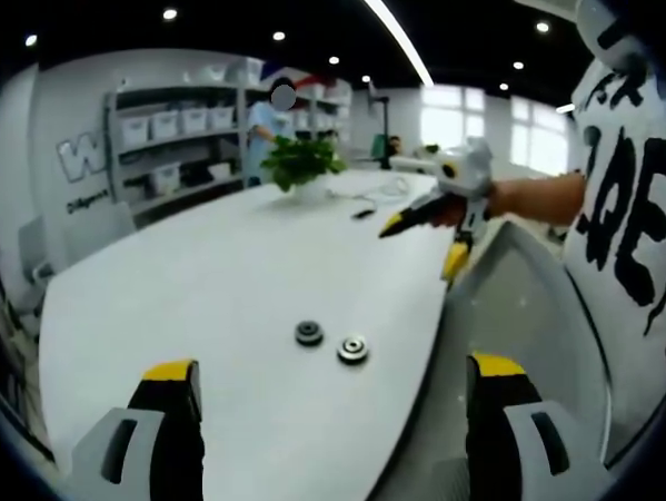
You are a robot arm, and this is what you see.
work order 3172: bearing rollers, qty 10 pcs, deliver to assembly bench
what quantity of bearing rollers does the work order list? the work order lists 10 pcs of bearing rollers.
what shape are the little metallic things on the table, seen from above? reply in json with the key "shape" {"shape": "round"}
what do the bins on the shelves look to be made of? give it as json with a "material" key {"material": "plastic"}
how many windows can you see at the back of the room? two windows
Identify the one closer to the camera: the spot at pixel (x=474, y=283) or the spot at pixel (x=334, y=88). The spot at pixel (x=474, y=283)
Which is closer: the spot at pixel (x=269, y=226), the spot at pixel (x=437, y=209)? The spot at pixel (x=437, y=209)
Would you say the spot at pixel (x=160, y=341) sits under 50 cm away from the camera? Answer yes or no. Yes
Work out which of the spot at pixel (x=152, y=137) and the potted plant at (x=299, y=161) is closer to the camera. The potted plant at (x=299, y=161)
